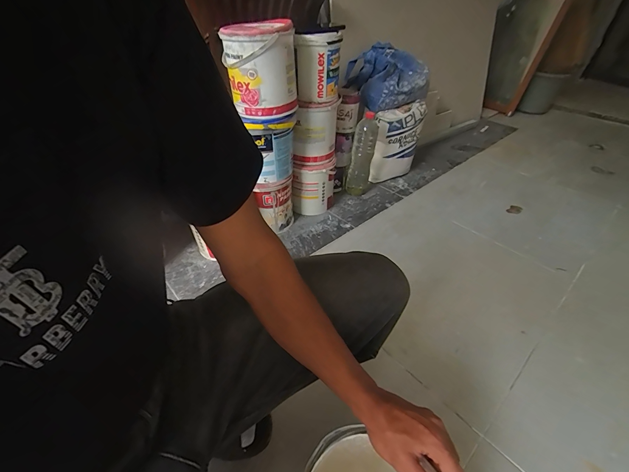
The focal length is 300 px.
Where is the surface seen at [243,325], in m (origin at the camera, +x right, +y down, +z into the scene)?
(-0.085, 0.107, 0.362)

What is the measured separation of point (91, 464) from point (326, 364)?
0.768 feet

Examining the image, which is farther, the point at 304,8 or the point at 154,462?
the point at 304,8

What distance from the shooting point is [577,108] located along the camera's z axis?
6.618ft

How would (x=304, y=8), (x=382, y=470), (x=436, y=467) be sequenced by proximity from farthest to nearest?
(x=304, y=8), (x=382, y=470), (x=436, y=467)

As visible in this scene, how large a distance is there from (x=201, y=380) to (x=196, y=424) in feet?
0.143

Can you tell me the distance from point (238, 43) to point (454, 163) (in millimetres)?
1244

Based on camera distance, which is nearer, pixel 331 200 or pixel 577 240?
pixel 331 200

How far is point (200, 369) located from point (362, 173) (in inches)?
40.13

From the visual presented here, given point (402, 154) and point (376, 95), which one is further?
point (402, 154)

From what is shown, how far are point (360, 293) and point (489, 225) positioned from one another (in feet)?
2.910

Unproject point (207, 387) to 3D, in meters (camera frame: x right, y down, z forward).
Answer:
(-0.121, 0.172, 0.345)

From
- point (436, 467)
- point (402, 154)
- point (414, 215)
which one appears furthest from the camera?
point (402, 154)

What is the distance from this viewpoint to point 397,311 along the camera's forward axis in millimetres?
441

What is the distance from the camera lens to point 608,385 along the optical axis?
0.683 metres

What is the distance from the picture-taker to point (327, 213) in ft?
3.641

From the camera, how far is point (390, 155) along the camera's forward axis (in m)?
1.264

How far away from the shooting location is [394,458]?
0.345 meters

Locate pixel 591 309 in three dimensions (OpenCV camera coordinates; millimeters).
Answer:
(720, 190, 788)

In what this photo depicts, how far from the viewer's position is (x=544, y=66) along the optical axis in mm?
2129

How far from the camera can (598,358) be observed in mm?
722

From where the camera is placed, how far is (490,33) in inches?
77.33

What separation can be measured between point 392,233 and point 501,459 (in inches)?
26.68
